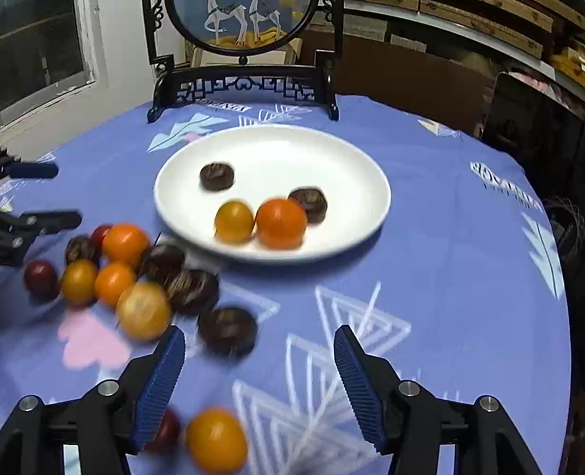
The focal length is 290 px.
From the lens, the point at (x=181, y=112) is about 55 cm away.
In the depth comparison of the point at (x=156, y=312) and the point at (x=170, y=81), the closer one is the point at (x=156, y=312).
Measured from the camera, the point at (x=120, y=320) is 18 cm away.
Looking through the camera, the point at (x=90, y=195) is about 33 cm away.
In camera coordinates, the point at (x=73, y=148) has a depth of 43 cm.
The range from the camera to the point at (x=399, y=331) is 22 cm.
The point at (x=73, y=148) and the point at (x=170, y=81) sit about 25 cm from each other.
